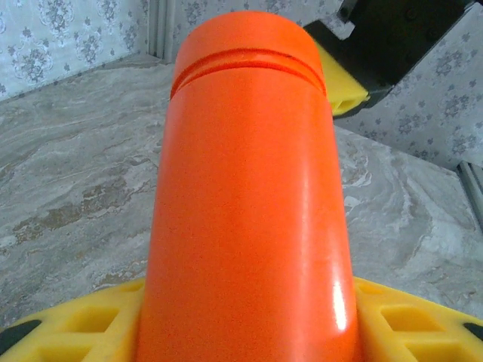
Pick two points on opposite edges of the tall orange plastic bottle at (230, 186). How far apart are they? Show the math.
Actual size ≈ 4.6 cm
Edges: (158, 186), (340, 186)
Size in pixels = 340 − 158 = 182 px
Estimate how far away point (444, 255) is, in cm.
38.8
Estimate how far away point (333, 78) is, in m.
0.166
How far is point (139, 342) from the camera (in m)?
0.062
